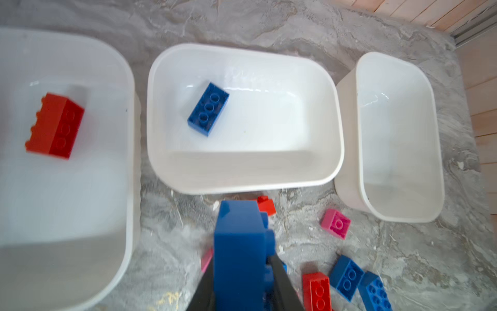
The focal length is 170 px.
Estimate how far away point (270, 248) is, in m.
0.078
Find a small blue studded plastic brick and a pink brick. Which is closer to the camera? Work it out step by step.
Small blue studded plastic brick: at (206, 112), depth ≈ 23.5 cm
Pink brick: at (335, 224), depth ≈ 26.9 cm
Compare the depths: 23.5 < 26.9
Closer to the camera: small blue studded plastic brick
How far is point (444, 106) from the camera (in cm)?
40.5
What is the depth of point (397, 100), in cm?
34.1
